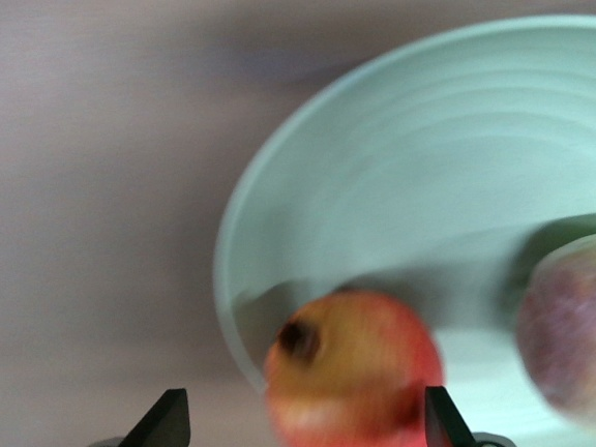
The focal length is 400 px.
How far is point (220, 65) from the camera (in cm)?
14.9
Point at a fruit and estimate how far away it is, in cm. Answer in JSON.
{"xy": [353, 362], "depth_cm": 14.5}
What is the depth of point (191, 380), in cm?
25.2
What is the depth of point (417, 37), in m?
0.136
